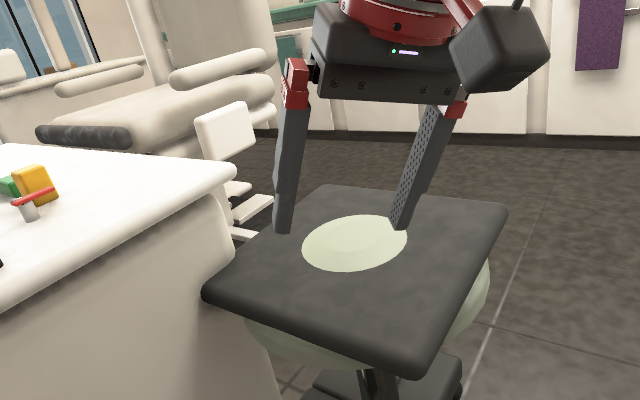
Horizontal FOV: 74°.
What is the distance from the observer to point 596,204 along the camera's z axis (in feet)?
5.826

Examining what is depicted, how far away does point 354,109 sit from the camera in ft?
9.769

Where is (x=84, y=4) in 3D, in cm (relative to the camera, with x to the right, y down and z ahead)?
(-203.5, -168.9, 364.8)

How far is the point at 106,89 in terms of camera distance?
9.498 feet

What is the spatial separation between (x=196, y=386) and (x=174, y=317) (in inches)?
5.60

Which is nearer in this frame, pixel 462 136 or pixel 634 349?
pixel 634 349

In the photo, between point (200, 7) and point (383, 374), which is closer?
point (383, 374)

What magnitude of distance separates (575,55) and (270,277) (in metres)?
2.136

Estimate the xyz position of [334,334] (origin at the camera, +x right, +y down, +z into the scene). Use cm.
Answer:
(1.9, 17.4, 54.5)

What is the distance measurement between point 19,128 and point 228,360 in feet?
8.148

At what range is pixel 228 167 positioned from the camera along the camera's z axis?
695 millimetres

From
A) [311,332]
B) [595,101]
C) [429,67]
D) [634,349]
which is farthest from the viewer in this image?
[595,101]

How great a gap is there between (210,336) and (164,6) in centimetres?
184.0

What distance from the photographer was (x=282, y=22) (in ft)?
9.982

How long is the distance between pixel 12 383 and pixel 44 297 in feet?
0.324

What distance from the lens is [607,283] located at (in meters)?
1.354

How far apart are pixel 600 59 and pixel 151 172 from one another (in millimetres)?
2175

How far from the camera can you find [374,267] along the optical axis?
25.72 inches

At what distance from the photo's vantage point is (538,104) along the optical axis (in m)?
2.328

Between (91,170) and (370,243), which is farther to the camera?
(91,170)

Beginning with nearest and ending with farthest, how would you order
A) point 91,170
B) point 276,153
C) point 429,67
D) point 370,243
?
1. point 429,67
2. point 276,153
3. point 370,243
4. point 91,170

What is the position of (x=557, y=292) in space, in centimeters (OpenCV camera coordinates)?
(76.4, 29.7, 135.8)

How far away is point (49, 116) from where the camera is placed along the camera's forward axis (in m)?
2.631
